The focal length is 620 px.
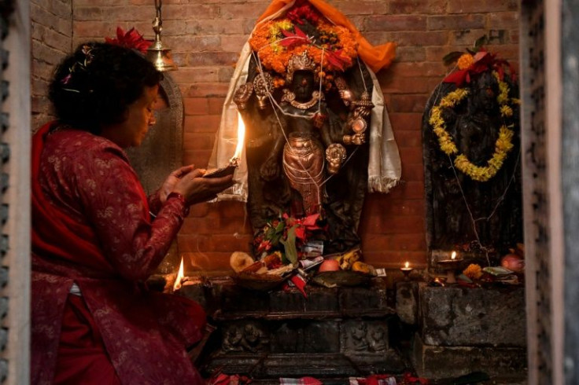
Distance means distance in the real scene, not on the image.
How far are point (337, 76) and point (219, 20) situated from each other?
1.03 metres

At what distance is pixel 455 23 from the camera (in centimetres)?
459

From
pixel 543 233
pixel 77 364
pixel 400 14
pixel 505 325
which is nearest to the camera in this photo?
pixel 543 233

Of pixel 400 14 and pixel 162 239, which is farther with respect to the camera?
pixel 400 14

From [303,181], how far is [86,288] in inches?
85.8

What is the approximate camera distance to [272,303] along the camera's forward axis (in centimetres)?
392

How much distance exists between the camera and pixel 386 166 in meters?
4.46

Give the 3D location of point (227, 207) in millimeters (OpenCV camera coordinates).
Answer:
(-469, 110, 4730)

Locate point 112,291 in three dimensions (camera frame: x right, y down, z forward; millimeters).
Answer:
(-689, 386, 2420)

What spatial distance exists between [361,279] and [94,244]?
81.0 inches

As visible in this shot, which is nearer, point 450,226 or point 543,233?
point 543,233

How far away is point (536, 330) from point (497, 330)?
6.94 feet

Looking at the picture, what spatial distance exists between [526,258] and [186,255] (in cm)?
332

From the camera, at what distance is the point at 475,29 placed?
4582 millimetres

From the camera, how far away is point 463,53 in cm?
447

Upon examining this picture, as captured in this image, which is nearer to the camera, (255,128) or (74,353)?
(74,353)

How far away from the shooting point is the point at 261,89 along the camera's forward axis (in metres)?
4.31

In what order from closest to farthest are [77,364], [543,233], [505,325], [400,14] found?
[543,233], [77,364], [505,325], [400,14]

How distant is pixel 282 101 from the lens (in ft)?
14.4

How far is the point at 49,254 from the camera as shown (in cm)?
233

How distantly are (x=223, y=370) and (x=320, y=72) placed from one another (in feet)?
6.72

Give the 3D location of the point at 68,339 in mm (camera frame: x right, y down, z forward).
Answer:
(-817, 544, 2299)

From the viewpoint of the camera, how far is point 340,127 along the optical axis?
14.4ft
